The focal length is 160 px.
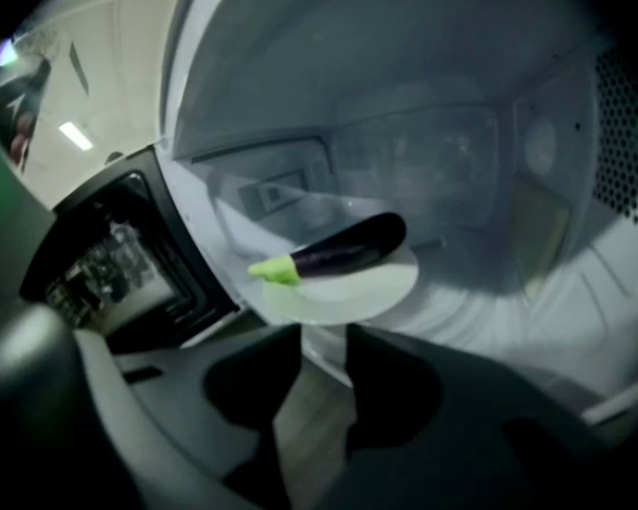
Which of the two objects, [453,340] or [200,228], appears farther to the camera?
[200,228]

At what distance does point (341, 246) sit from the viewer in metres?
0.143

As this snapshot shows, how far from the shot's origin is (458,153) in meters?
0.150

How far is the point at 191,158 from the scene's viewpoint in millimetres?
128

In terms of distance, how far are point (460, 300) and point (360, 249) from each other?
0.098 meters

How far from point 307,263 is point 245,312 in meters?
0.147

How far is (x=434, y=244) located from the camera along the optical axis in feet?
0.588

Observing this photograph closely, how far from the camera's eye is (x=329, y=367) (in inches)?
4.84

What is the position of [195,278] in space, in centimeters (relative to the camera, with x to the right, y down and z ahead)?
(-15.3, 3.1, 17.5)

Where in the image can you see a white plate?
(373, 293)

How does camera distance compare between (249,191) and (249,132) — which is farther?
(249,191)

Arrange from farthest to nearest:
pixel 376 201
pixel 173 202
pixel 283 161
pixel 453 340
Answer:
pixel 376 201 → pixel 283 161 → pixel 173 202 → pixel 453 340

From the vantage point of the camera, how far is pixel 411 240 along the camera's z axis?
0.643ft

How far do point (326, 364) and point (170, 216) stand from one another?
0.707 feet

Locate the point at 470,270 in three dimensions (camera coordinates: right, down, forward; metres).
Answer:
(0.152, 0.017, 0.130)

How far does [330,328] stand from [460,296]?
0.115 metres

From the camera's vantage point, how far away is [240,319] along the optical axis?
0.218 metres

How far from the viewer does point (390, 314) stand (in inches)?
4.83

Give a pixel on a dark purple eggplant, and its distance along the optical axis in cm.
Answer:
(347, 252), 14.2 cm
